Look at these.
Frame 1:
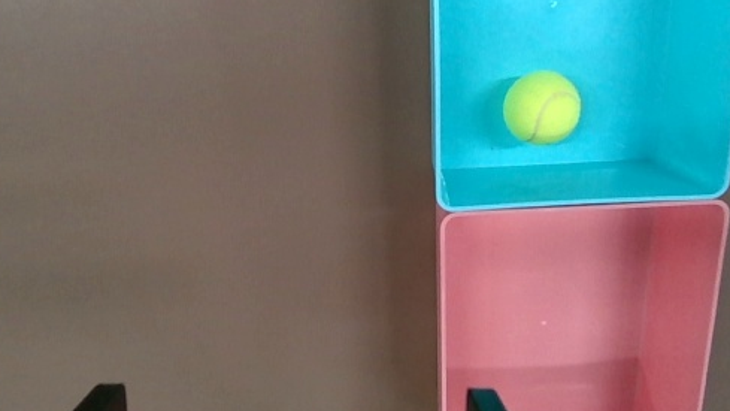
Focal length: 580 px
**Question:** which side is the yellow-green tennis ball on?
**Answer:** right

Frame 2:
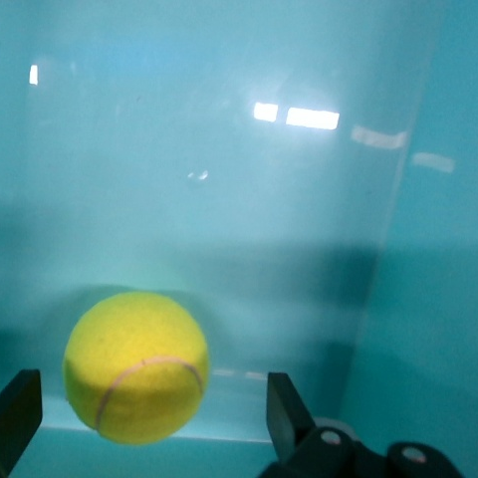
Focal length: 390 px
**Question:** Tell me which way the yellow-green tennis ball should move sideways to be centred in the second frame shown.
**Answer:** right

